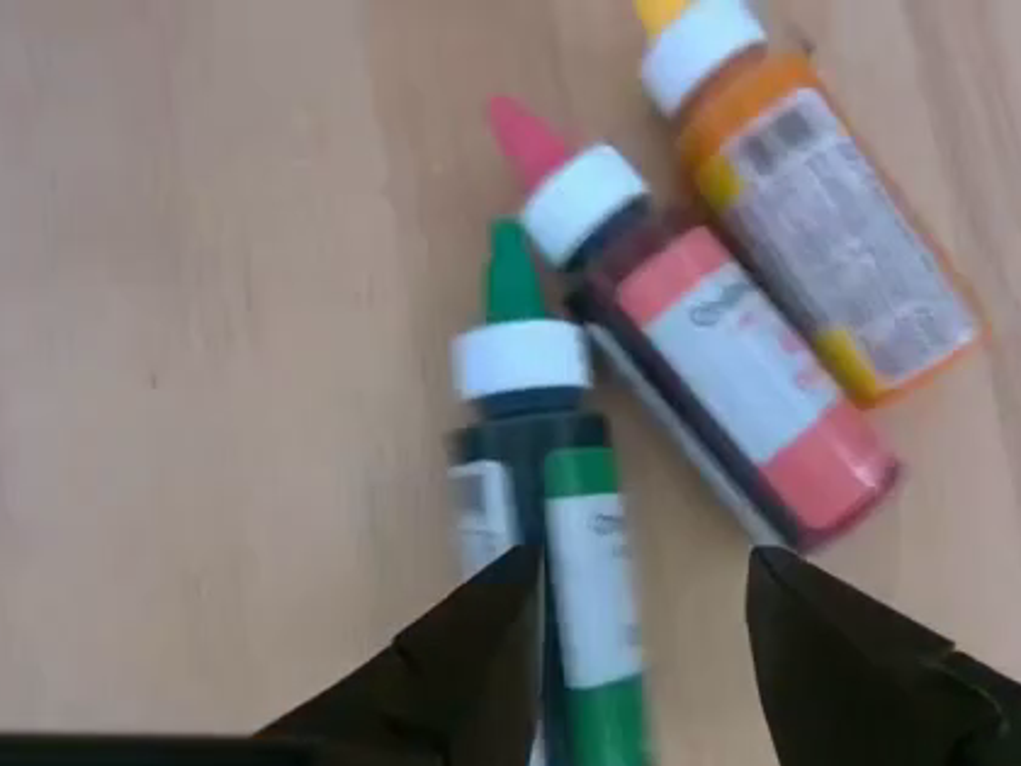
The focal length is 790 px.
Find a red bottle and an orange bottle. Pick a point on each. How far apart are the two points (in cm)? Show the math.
Red bottle: at (696, 339), depth ≈ 16.2 cm
Orange bottle: at (859, 278), depth ≈ 17.0 cm
Gap in the image plane ≈ 3.9 cm
Depth gap = 17.0 − 16.2 = 0.8 cm
Straight-line distance = √(gap in the image plane² + depth gap²) = √(3.9² + 0.8²) = 4.0 cm
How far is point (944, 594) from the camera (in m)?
0.195
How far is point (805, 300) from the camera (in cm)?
17.5
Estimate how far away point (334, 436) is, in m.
0.183
